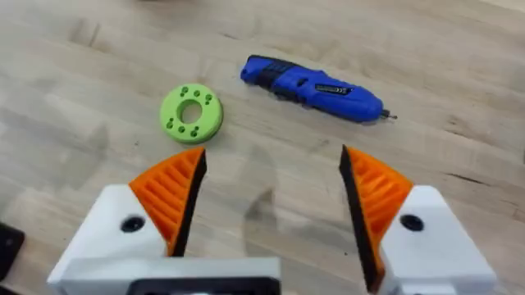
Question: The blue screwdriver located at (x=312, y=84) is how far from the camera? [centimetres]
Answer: 41.1 cm

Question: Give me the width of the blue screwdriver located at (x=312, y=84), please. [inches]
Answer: 1.9 in

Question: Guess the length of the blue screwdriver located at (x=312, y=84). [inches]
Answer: 8.6 in

